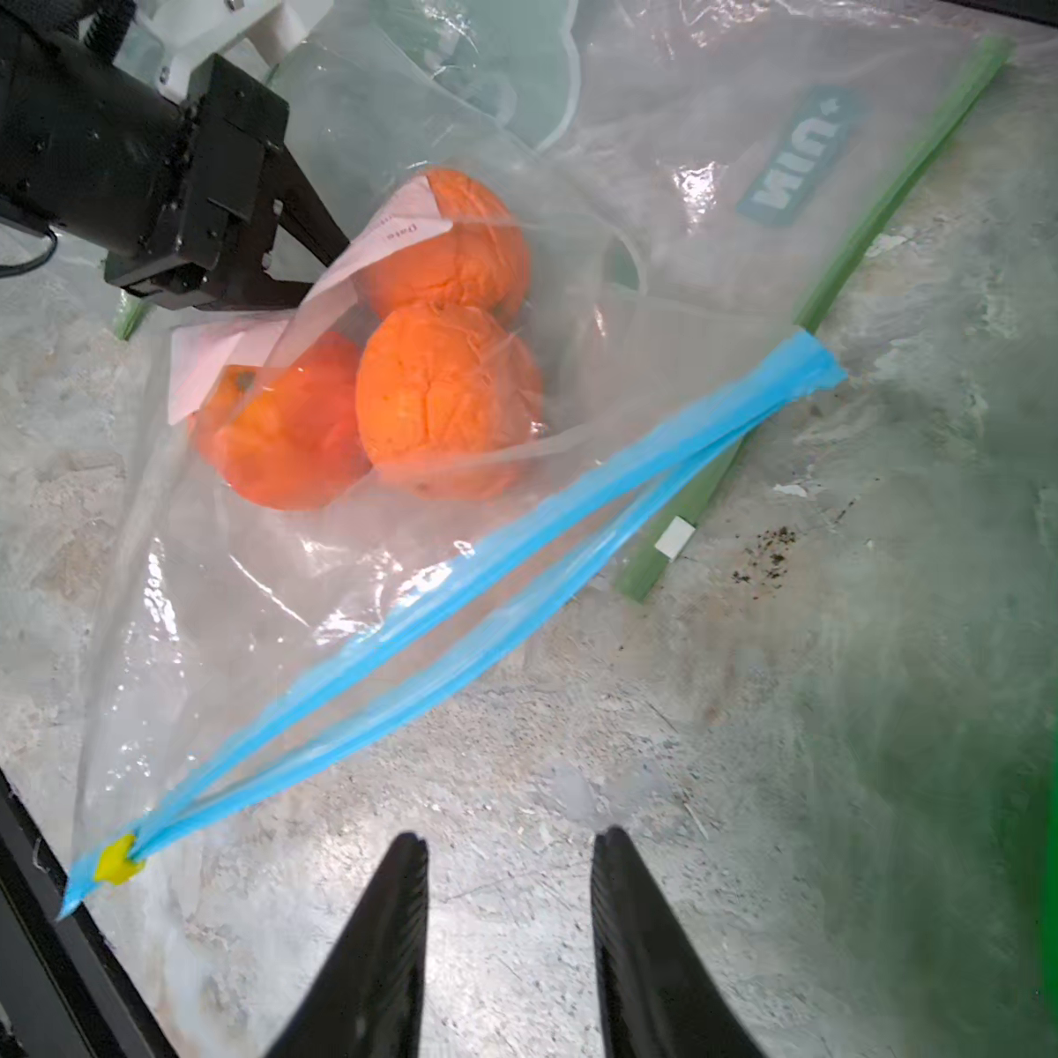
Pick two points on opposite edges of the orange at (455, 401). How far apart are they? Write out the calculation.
Actual size ≈ 6.7 cm
Opposite edges: (357, 401), (540, 401)
Size in the image = 540 - 357 = 183 px
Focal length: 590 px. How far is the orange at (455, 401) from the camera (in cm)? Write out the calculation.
Distance from the camera = focal length · actual size / size in the image = 590 · 6.7 / 183 = 21.6 cm
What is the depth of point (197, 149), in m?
0.198
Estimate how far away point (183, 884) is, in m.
0.229
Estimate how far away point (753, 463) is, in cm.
23.2
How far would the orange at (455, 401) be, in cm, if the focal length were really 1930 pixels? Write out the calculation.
Distance from the camera = focal length · actual size / size in the image = 1930 · 6.7 / 183 = 70.7 cm
